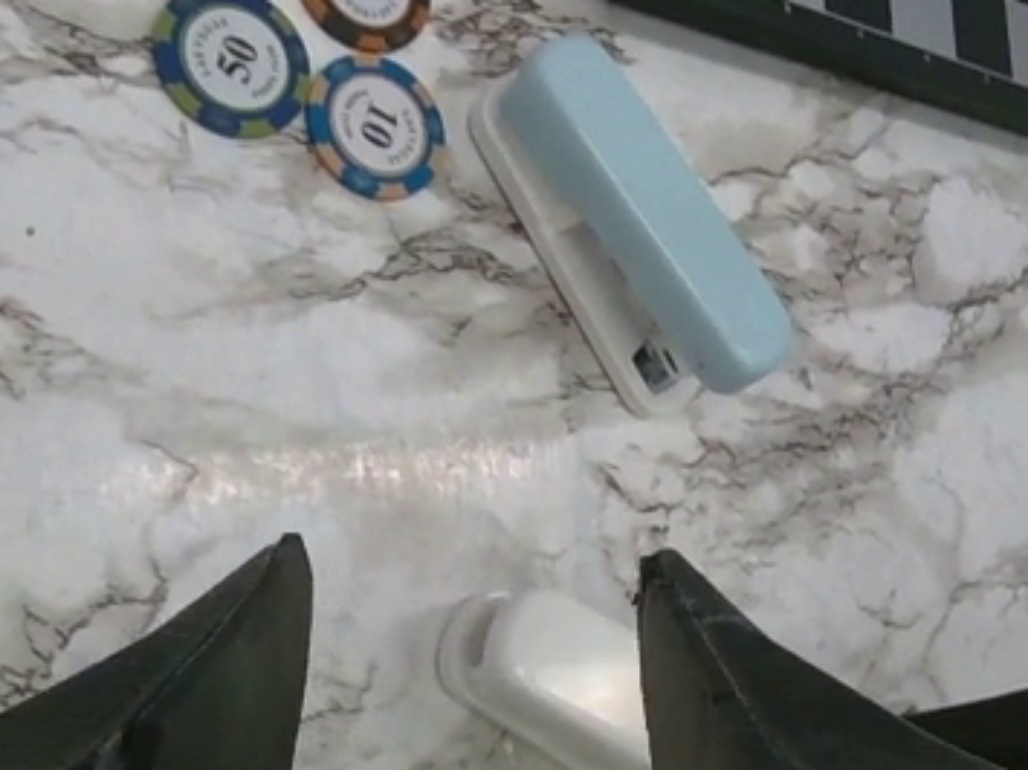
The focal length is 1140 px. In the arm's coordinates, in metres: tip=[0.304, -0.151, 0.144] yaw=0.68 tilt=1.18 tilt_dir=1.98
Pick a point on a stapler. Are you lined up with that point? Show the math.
Stapler: at (676, 311)
Spot straight below the gripper: (178, 625)
Gap right in the image ≈ 0.111 m
Gap up in the image ≈ 0.082 m
Image right, in the arm's axes = (cos(yaw), sin(yaw)) = (cos(0.68), sin(0.68)) = (0.778, 0.629)
Image up, in the arm's axes = (-sin(yaw), cos(yaw)) = (-0.629, 0.778)
Move = gap right × image right + gap up × image up = 0.111 × (0.778, 0.629) + 0.082 × (-0.629, 0.778) = (0.035, 0.134) m
Goal = tip + move = (0.304, -0.151) + (0.035, 0.134) = (0.339, -0.017) m
Distance to move = √(0.035² + 0.134²) = 0.138 m
Lined up (within 0.02 m)? 0.138 ≥ 0.02, so no
